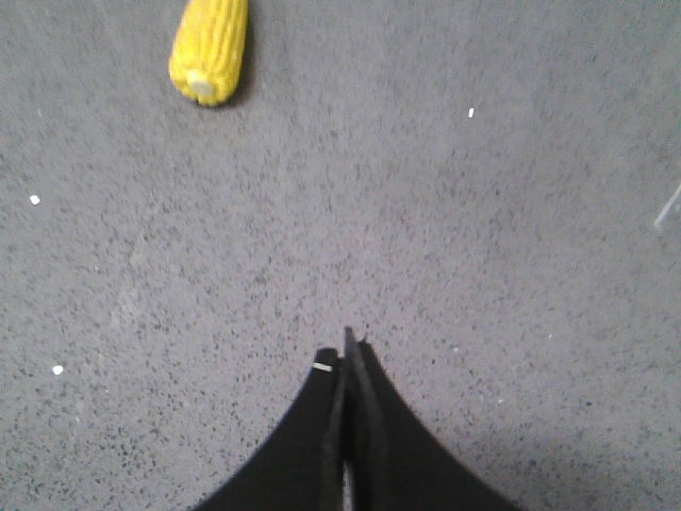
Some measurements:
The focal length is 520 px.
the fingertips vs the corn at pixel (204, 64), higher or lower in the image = lower
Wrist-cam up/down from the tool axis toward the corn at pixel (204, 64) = up
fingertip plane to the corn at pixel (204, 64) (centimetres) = 30.6
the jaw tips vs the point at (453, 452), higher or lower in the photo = higher
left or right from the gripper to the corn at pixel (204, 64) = left
